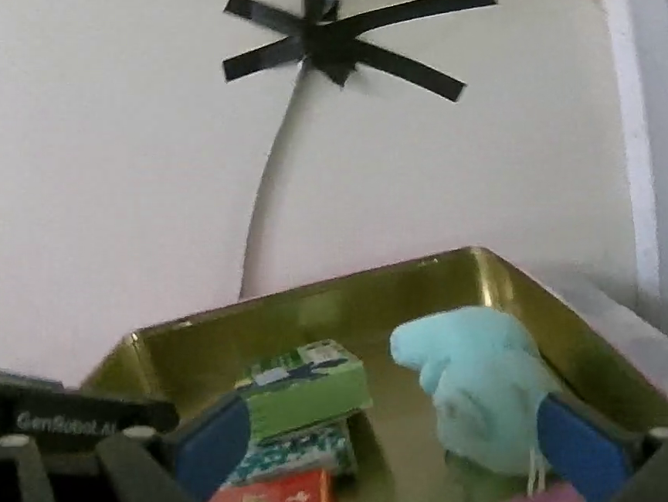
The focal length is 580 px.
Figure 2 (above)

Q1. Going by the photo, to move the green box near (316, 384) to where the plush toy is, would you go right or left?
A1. Right.

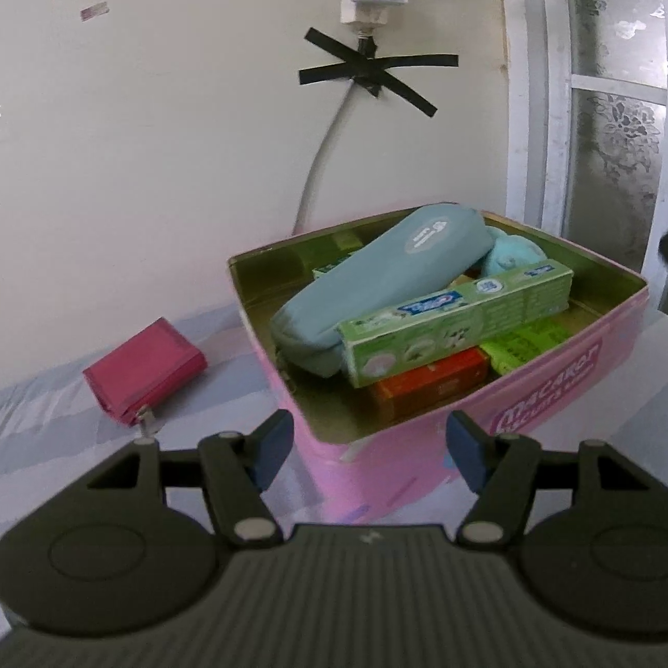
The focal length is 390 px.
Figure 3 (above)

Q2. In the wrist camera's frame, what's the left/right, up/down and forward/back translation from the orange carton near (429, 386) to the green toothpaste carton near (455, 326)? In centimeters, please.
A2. 1.9 cm to the right, 4.2 cm up, 0.2 cm forward.

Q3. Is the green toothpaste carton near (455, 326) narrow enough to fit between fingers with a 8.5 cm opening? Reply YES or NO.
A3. YES.

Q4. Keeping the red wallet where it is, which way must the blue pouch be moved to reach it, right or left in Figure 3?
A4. Left.

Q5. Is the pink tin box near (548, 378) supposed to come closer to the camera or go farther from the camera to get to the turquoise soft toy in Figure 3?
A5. Farther.

